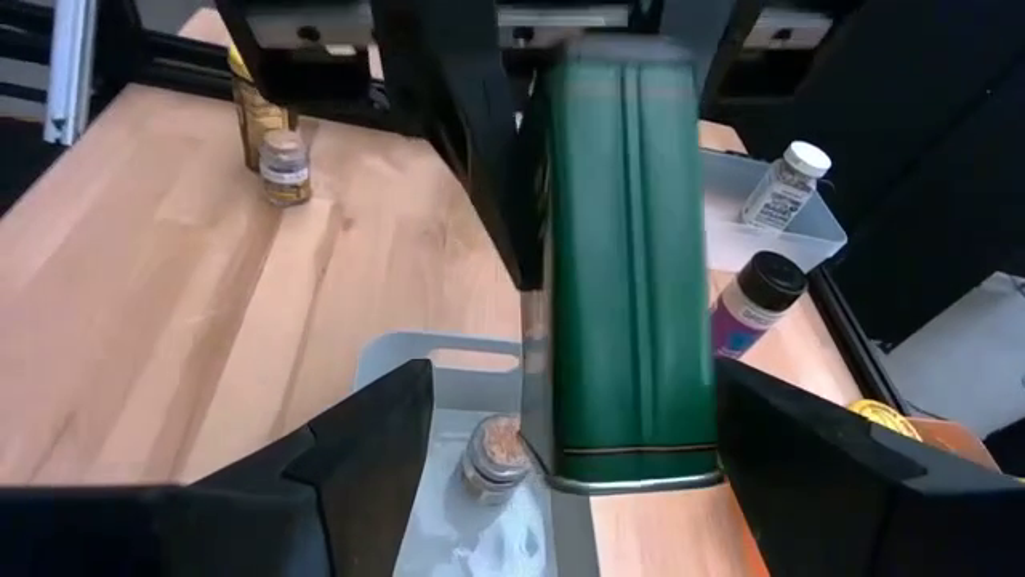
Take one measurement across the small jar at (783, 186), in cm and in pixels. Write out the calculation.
Physical span ~ 4.8 cm
Opposite edges: (766, 174), (804, 201)
Span in the image = sqrt((804 - 766)**2 + (201 - 174)**2) = 47 px
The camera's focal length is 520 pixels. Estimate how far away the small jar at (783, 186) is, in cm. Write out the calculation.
Distance from the camera = focal length * physical span / span in the image = 520 * 4.8 / 47 = 53.1 cm
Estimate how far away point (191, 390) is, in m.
0.329
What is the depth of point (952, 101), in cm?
116.1
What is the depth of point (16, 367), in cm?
31.1
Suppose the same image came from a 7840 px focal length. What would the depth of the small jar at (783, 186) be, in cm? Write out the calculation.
Distance from the camera = focal length * physical span / span in the image = 7840 * 4.8 / 47 = 800.7 cm
